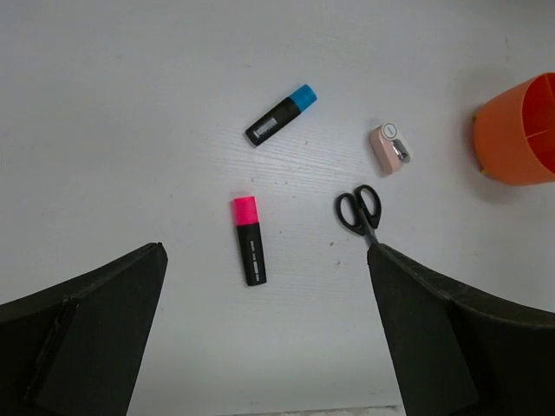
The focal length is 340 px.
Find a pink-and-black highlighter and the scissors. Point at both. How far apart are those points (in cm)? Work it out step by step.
Pink-and-black highlighter: at (245, 211), depth: about 39.5 cm
Scissors: at (365, 224), depth: about 45.0 cm
Difference in the image plane: about 15.4 cm
Depth difference = 45.0 - 39.5 = 5.5 cm
Straight-line distance = sqrt(difference in the image plane^2 + depth difference^2) = sqrt(15.4^2 + 5.5^2) = 16.4 cm
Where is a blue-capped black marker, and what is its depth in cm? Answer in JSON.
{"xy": [286, 112], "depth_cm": 42.2}
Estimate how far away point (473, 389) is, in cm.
7.1
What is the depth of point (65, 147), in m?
0.359
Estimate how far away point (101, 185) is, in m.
0.366
